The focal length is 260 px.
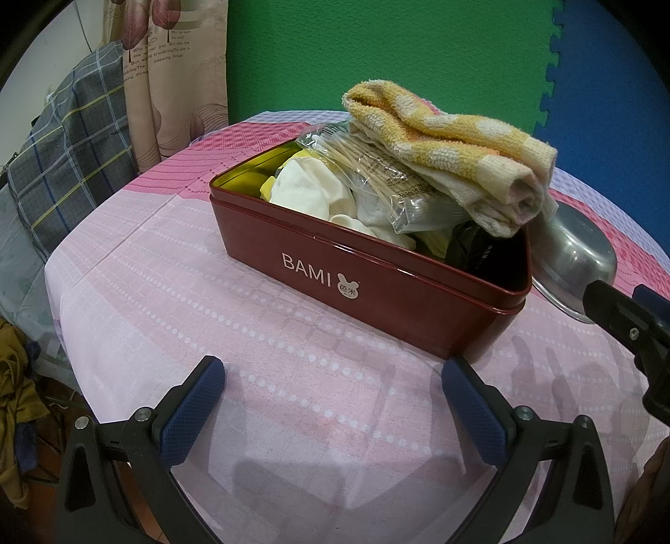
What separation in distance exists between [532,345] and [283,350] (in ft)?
0.455

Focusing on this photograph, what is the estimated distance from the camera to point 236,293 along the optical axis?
0.455 feet

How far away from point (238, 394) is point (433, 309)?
3.51 inches

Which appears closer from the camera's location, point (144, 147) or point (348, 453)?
point (348, 453)

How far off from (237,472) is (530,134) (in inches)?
25.44

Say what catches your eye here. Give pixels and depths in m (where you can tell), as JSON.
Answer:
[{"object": "folded striped towel", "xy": [452, 147], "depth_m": 0.082}, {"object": "steel bowl", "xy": [574, 260]}, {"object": "dark red tin", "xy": [377, 289], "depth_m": 0.105}]

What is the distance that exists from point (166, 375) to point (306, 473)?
8.0 centimetres

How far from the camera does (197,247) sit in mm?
167

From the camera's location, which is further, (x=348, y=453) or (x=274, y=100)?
(x=274, y=100)

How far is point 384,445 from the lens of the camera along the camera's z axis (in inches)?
3.38

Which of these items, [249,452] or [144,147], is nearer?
[249,452]

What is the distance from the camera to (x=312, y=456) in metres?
0.083

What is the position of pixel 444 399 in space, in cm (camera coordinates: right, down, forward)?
(4.9, 5.1, 9.8)

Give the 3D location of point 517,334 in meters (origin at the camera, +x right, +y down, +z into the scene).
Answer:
(0.107, 0.029, 0.119)

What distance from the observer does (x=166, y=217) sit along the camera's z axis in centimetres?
20.0

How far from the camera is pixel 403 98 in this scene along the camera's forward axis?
0.347ft

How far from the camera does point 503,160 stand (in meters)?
0.068

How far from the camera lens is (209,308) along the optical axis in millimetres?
131
